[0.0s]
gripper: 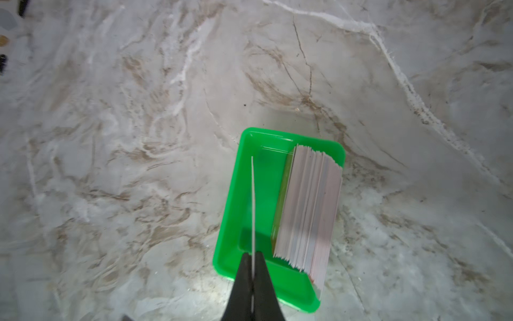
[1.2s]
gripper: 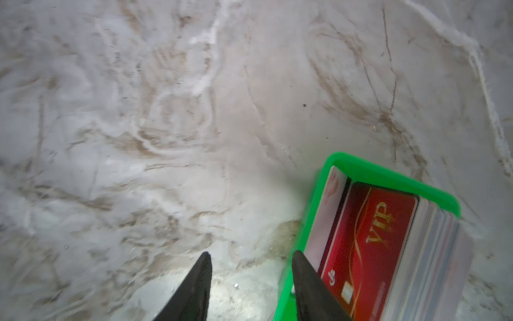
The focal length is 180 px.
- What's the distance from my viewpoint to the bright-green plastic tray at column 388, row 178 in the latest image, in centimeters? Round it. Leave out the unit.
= 12
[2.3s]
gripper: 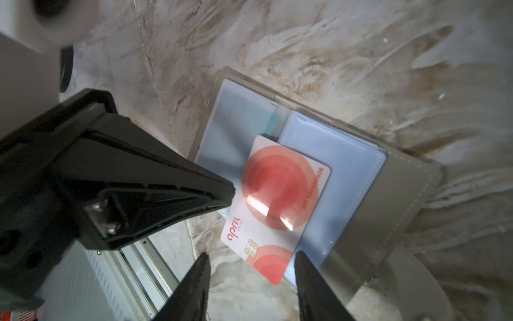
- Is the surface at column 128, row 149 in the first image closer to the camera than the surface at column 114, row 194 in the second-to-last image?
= nope
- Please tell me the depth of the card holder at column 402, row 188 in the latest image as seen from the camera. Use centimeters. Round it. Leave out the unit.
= 10
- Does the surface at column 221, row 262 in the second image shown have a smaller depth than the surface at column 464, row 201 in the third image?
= nope
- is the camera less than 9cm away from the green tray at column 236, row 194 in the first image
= nope
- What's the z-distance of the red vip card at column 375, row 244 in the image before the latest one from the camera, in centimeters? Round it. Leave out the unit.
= 12
